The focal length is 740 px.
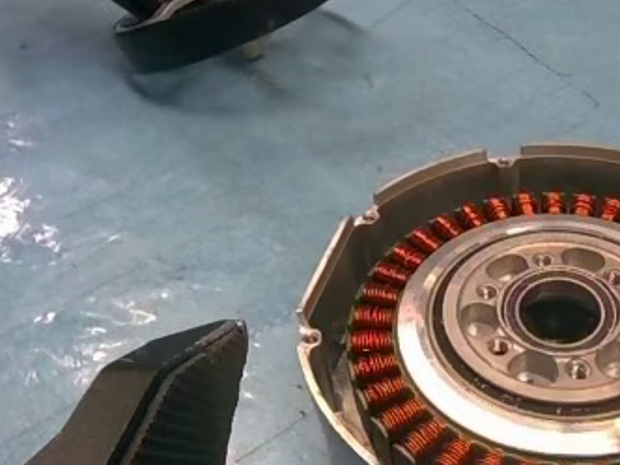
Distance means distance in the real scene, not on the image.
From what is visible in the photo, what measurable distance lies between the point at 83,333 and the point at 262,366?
0.049m

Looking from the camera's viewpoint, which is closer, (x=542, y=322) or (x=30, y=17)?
(x=542, y=322)

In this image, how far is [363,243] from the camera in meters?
0.159

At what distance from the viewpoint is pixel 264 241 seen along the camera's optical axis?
0.206 m

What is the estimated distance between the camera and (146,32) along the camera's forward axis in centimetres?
26.0

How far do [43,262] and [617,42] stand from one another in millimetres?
198

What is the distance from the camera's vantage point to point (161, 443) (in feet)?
0.246

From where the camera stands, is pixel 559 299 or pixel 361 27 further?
pixel 361 27

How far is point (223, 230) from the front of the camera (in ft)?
0.698

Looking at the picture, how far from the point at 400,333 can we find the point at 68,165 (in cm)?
15.2

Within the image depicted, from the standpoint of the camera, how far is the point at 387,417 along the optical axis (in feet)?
0.412

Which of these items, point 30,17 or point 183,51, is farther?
point 30,17

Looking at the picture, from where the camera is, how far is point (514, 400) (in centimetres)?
12.1

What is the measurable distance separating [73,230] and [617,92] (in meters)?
0.171

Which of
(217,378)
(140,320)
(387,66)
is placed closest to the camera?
(217,378)

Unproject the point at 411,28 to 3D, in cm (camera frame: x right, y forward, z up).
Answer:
(3.9, 28.0, 7.7)

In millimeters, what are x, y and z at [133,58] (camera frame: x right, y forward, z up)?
(-60, 270, 60)

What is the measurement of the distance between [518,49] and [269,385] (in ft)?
0.512

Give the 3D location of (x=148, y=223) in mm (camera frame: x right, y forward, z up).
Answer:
(-45, 221, 2)

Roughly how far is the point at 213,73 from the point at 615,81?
142 millimetres

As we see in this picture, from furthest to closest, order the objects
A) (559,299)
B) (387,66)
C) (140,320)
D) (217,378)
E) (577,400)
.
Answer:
(387,66)
(140,320)
(559,299)
(577,400)
(217,378)

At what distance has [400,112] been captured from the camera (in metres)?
0.240

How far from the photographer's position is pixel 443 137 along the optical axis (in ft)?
0.742
